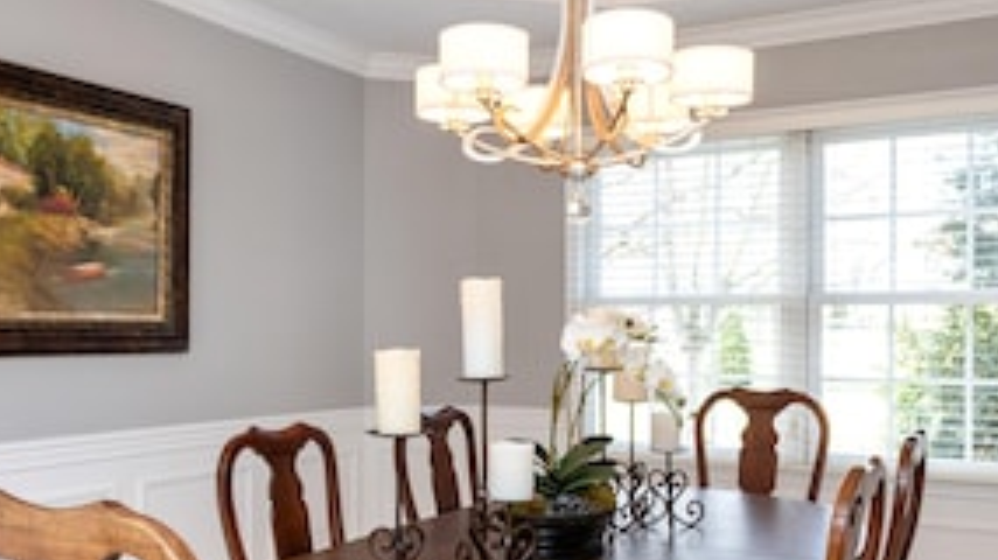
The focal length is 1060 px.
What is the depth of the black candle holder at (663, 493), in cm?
288.1
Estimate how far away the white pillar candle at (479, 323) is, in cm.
206.8
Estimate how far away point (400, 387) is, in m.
1.989
